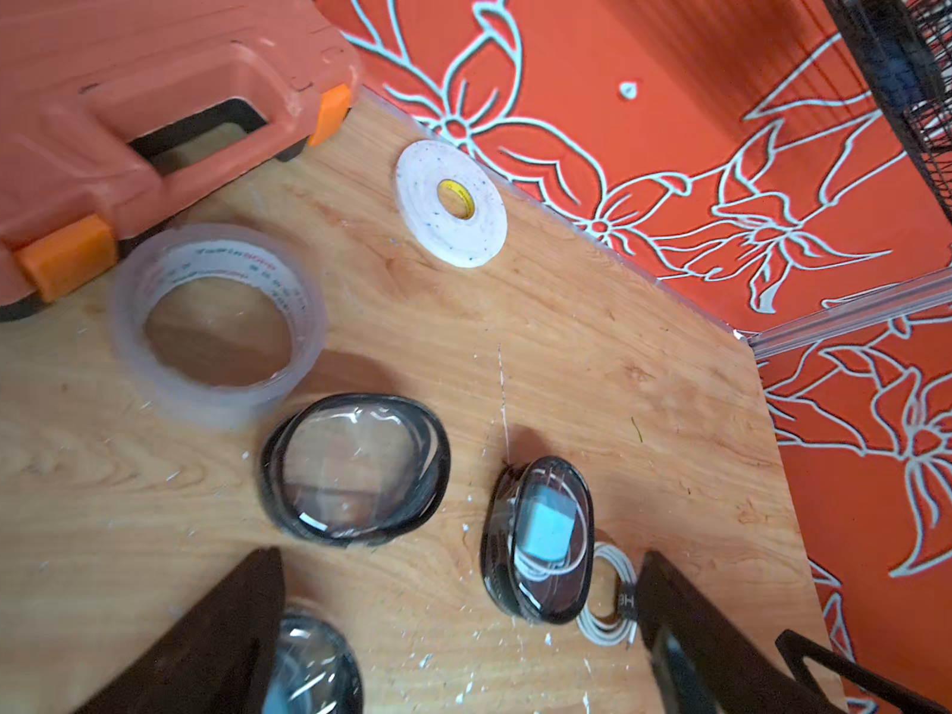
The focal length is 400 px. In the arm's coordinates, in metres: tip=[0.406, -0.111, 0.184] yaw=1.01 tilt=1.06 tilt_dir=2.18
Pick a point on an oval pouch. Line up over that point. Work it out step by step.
Oval pouch: at (539, 524)
Where the gripper would land: (293, 565)
Offset right in the picture ≈ 0.158 m
Offset up in the picture ≈ 0.023 m
Picture right, in the arm's axes = (cos(yaw), sin(yaw)) = (cos(1.01), sin(1.01)) = (0.532, 0.847)
Picture up, in the arm's axes = (-sin(yaw), cos(yaw)) = (-0.847, 0.532)
Move = offset right · picture right + offset up · picture up = 0.158 · (0.532, 0.847) + 0.023 · (-0.847, 0.532) = (0.065, 0.146) m
New position = tip + move = (0.406, -0.111) + (0.065, 0.146) = (0.471, 0.035) m
Distance to move = √(0.065² + 0.146²) = 0.160 m
Lined up to begin with (within 0.02 m)? 0.160 ≥ 0.02, so no
